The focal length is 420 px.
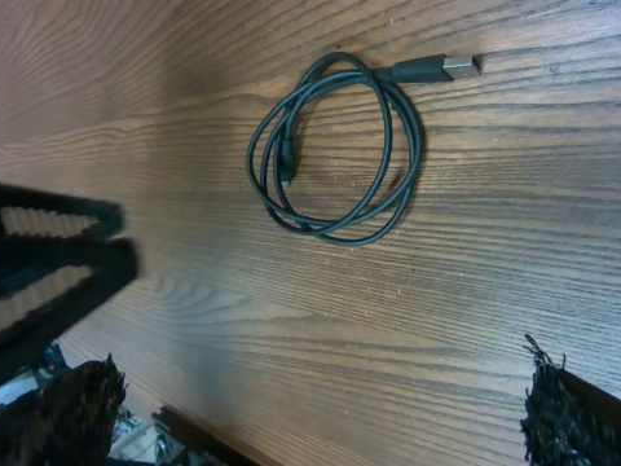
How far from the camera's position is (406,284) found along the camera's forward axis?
0.800 ft

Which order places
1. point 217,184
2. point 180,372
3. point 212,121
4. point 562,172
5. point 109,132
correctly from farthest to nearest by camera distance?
1. point 180,372
2. point 109,132
3. point 217,184
4. point 212,121
5. point 562,172

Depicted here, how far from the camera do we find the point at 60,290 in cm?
16.4

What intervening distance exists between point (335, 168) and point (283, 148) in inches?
1.32

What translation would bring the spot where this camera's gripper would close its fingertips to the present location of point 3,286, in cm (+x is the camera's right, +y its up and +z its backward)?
(-11.3, 1.5, -5.8)

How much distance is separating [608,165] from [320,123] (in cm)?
14.8

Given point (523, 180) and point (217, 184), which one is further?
point (217, 184)

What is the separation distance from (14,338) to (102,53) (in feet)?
1.03

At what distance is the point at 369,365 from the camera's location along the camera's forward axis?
0.29 m

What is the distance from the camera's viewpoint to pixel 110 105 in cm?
40.5

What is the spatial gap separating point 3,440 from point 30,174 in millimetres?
676

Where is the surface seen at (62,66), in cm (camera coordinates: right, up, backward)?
(-25.8, 17.4, -44.5)

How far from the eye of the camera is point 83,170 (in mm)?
495

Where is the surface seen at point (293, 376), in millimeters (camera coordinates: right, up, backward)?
(-14, -119, -350)

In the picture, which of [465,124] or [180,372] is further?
[180,372]

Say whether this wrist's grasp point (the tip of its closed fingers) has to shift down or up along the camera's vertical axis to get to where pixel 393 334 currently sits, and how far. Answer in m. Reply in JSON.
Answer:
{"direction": "down", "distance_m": 0.030}

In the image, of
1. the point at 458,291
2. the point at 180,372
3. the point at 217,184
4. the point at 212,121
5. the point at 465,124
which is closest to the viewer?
the point at 465,124

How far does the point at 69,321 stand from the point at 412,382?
0.648 feet

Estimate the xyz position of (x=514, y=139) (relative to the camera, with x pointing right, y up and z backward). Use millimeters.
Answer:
(90, 42, -181)

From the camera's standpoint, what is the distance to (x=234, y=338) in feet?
1.28

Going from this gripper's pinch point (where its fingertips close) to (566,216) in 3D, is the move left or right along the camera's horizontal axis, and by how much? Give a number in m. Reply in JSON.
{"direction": "right", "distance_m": 0.107}

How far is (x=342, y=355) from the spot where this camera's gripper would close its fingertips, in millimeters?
214

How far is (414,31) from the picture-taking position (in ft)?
0.64

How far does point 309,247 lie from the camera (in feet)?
0.94

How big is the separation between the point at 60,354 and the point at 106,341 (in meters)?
0.31

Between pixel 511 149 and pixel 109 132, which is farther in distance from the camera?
pixel 109 132

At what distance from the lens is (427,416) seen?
0.27 m
